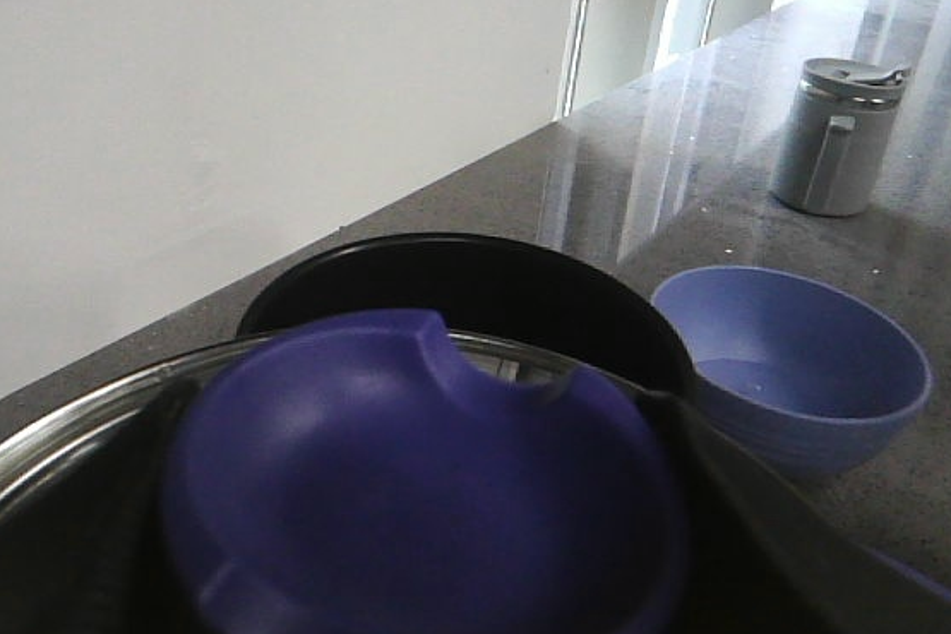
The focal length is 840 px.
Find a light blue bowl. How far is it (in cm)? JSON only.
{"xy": [792, 362], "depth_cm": 53.1}
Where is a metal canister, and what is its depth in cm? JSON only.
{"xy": [838, 137], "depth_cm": 72.0}
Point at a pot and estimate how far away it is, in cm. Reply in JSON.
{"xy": [458, 281], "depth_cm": 40.1}
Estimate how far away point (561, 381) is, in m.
0.099
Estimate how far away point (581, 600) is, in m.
0.082
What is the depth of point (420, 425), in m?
0.097
